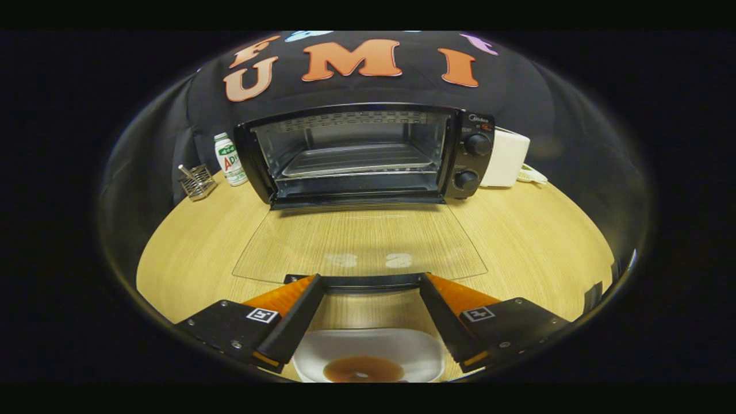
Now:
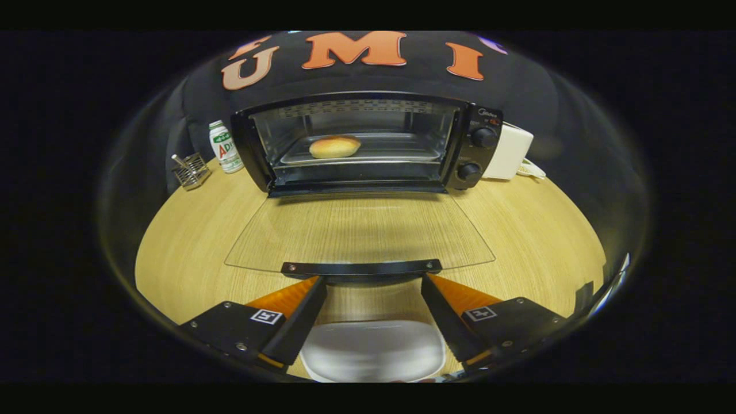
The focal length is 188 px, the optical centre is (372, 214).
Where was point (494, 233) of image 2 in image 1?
[494, 240]
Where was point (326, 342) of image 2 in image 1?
[323, 349]
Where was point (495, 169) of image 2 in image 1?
[494, 176]
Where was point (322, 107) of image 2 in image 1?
[321, 120]
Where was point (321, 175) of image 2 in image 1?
[321, 187]
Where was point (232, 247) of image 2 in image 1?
[235, 256]
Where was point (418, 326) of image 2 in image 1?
[417, 335]
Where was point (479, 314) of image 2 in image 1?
on the gripper
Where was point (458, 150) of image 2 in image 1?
[453, 159]
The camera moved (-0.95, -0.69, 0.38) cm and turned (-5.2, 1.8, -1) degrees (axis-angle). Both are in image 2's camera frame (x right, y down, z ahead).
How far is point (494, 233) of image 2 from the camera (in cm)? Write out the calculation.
In image 1: (494, 240)
Lens distortion: too large to triangulate
Depth ≈ 23.7 cm
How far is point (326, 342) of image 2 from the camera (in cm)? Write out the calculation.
In image 1: (323, 349)
Lens distortion: too large to triangulate
Depth ≈ 13.7 cm
